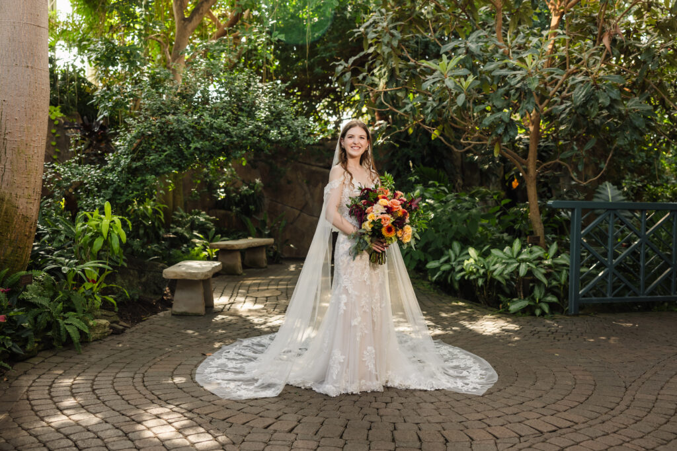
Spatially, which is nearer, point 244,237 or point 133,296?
point 133,296

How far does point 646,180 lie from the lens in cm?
962

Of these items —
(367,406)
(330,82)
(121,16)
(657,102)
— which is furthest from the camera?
(330,82)

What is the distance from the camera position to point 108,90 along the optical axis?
29.0 feet

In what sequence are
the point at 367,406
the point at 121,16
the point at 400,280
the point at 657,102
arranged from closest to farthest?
the point at 367,406, the point at 400,280, the point at 657,102, the point at 121,16

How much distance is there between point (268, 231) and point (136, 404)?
7.66 metres

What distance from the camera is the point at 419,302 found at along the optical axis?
281 inches

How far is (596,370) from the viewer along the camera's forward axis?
4395mm

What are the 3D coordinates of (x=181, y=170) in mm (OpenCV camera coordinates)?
(-2530, -884, 8250)

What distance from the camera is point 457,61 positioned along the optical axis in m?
5.99

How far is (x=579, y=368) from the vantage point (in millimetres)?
4426

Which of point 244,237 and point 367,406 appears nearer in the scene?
point 367,406

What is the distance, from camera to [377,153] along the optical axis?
10.9 meters

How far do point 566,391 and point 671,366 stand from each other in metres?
1.31

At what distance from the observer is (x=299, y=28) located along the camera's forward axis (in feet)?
36.7

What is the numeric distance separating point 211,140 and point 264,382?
17.3 feet

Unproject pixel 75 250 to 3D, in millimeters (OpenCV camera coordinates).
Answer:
(-3001, 287, 5848)

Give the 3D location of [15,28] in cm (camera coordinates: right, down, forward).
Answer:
(-299, -182, 474)

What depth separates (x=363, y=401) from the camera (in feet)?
12.2

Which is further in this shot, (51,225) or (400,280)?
(51,225)

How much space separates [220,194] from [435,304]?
564 centimetres

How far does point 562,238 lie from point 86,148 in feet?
25.9

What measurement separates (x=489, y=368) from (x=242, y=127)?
5.75 m
